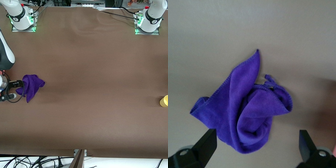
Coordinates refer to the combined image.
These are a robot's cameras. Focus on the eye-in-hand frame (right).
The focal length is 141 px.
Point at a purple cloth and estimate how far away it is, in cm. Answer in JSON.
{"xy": [247, 109], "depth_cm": 24.1}
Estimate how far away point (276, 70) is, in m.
0.264
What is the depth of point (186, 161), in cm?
9.5
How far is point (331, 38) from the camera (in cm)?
24.1
